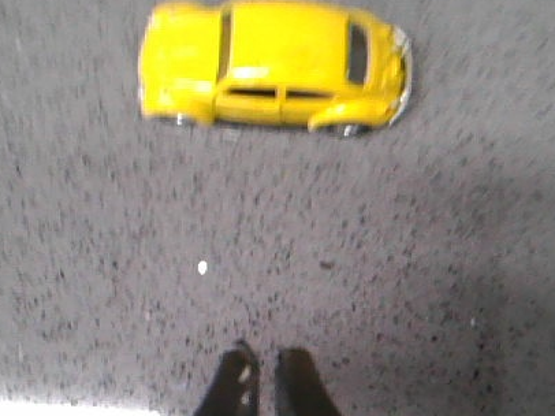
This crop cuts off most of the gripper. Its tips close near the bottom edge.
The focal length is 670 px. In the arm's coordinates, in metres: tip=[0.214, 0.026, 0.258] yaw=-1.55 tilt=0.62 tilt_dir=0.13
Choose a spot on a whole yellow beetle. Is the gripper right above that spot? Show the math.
Whole yellow beetle: at (272, 67)
Going straight down, the gripper lands at: (289, 395)
Error right in the picture ≈ -0.001 m
Error up in the picture ≈ 0.117 m
Picture right, in the arm's axes = (cos(yaw), sin(yaw)) = (cos(-1.55), sin(-1.55)) = (0.021, -1.000)
Picture up, in the arm's axes = (-sin(yaw), cos(yaw)) = (1.000, 0.021)
Move = error right × picture right + error up × picture up = -0.001 × (0.021, -1.000) + 0.117 × (1.000, 0.021) = (0.117, 0.003) m
Target = tip + move = (0.214, 0.026) + (0.117, 0.003) = (0.331, 0.029) m
Distance to move = √(0.117² + 0.003²) = 0.117 m
Lined up (within 0.02 m)? 0.117 ≥ 0.02, so no
